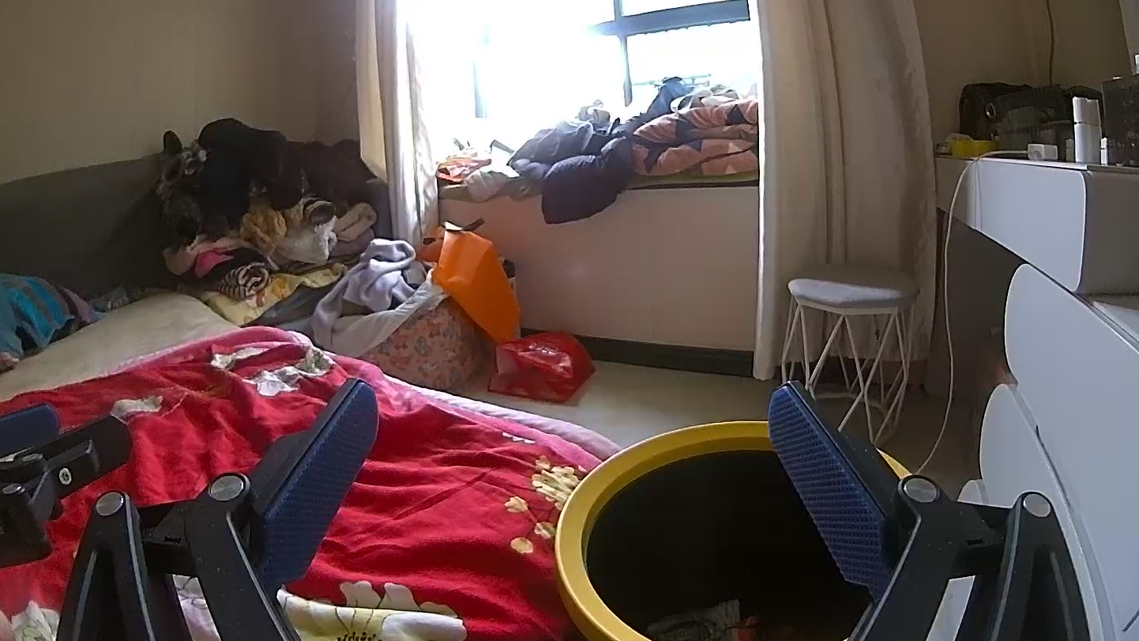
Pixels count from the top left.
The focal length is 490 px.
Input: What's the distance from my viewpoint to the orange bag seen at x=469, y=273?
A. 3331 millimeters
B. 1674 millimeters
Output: B
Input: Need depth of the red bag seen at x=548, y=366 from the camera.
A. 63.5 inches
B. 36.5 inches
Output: A
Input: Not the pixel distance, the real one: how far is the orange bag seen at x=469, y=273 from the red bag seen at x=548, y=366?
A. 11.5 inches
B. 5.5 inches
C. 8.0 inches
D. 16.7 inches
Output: D
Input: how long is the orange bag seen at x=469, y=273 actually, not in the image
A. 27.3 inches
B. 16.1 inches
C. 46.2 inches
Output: B
